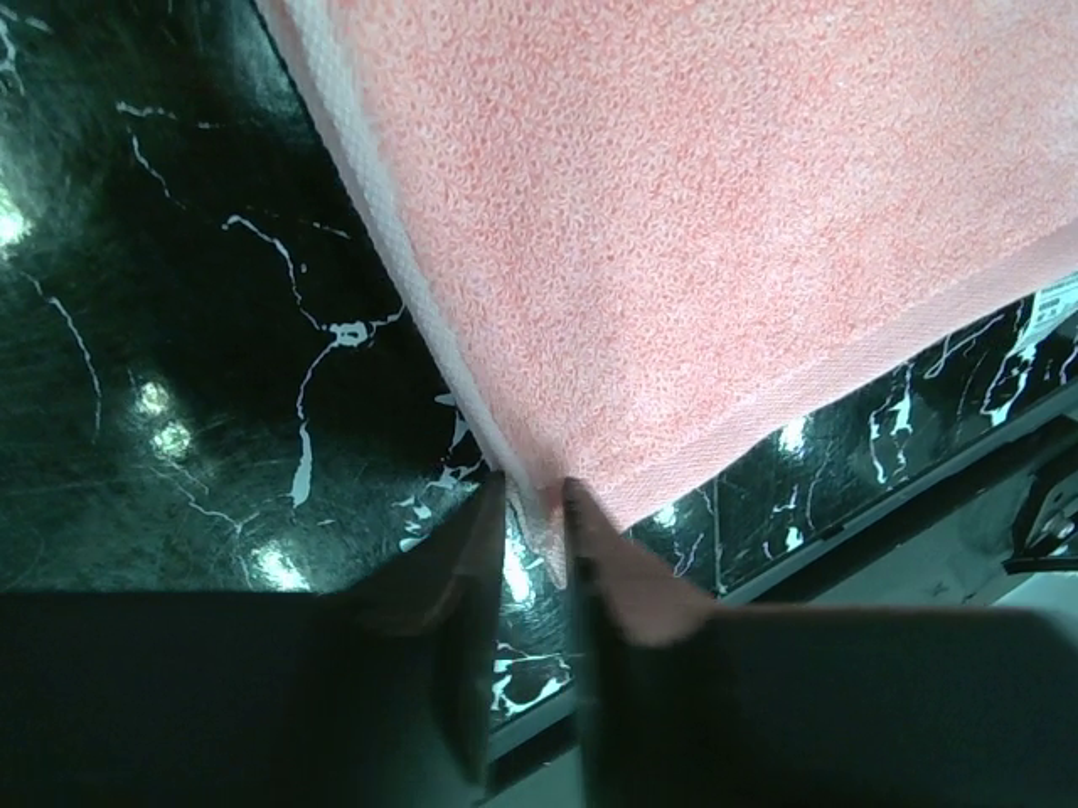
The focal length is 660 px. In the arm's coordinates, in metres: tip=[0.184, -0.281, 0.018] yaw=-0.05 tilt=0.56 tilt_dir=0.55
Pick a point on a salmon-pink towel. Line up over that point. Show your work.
Salmon-pink towel: pixel (664, 223)
Going straight down, the gripper lands at: (533, 495)
Error right in the picture ≈ 0.026 m
Error up in the picture ≈ 0.059 m
Picture right, in the arm's axes = (cos(yaw), sin(yaw)) = (cos(-0.05), sin(-0.05)) = (0.999, -0.050)
Picture up, in the arm's axes = (-sin(yaw), cos(yaw)) = (0.050, 0.999)
Move = error right × picture right + error up × picture up = 0.026 × (0.999, -0.050) + 0.059 × (0.050, 0.999) = (0.029, 0.058) m
Target = tip + move = (0.184, -0.281) + (0.029, 0.058) = (0.213, -0.223) m
Distance to move = √(0.029² + 0.058²) = 0.065 m
Already lined up (within 0.02 m)? 0.065 ≥ 0.02, so no
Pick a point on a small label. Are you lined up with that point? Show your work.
Small label: pixel (1038, 329)
Going straight down, the gripper lands at: (533, 495)
Error right in the picture ≈ 0.208 m
Error up in the picture ≈ -0.003 m
Picture right, in the arm's axes = (cos(yaw), sin(yaw)) = (cos(-0.05), sin(-0.05)) = (0.999, -0.050)
Picture up, in the arm's axes = (-sin(yaw), cos(yaw)) = (0.050, 0.999)
Move = error right × picture right + error up × picture up = 0.208 × (0.999, -0.050) + (-0.003) × (0.050, 0.999) = (0.208, -0.013) m
Target = tip + move = (0.184, -0.281) + (0.208, -0.013) = (0.392, -0.294) m
Distance to move = √(0.208² + (-0.013)²) = 0.208 m
Lined up (within 0.02 m)? 0.208 ≥ 0.02, so no
